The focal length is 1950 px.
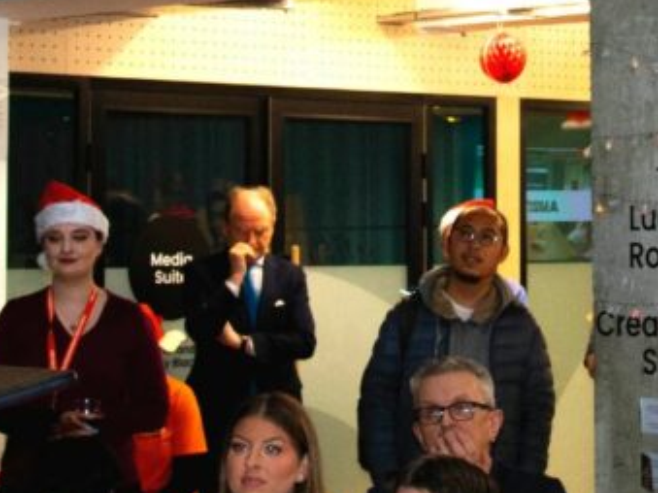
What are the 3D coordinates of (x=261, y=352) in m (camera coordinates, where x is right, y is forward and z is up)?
(-0.25, 7.15, -0.39)

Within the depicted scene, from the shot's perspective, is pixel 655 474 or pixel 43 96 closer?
pixel 655 474

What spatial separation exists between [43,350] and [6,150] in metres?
1.85

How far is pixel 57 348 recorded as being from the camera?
581 cm

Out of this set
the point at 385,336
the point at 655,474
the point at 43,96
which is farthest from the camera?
the point at 43,96

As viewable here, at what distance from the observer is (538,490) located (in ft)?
14.2

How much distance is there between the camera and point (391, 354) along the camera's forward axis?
600 cm

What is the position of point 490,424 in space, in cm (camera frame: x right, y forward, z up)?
(36, 440, -40)

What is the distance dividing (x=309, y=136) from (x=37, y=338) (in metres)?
3.10

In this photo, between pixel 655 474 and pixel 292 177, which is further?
pixel 292 177

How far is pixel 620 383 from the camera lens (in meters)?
5.20

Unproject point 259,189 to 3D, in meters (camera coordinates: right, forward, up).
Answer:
(-0.27, 7.44, 0.22)

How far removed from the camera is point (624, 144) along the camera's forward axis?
518cm

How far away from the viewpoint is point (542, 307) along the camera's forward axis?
914 cm

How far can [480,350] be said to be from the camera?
233 inches

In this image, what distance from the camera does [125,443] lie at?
18.8ft

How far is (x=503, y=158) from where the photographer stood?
30.2ft

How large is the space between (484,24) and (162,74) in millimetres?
1469

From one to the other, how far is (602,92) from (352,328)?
3690 mm

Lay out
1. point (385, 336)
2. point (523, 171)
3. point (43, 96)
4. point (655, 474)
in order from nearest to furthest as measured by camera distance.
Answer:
point (655, 474) → point (385, 336) → point (43, 96) → point (523, 171)

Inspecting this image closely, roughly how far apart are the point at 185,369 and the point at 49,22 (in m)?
1.54

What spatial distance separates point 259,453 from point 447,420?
0.55 metres

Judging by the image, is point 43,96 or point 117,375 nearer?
point 117,375
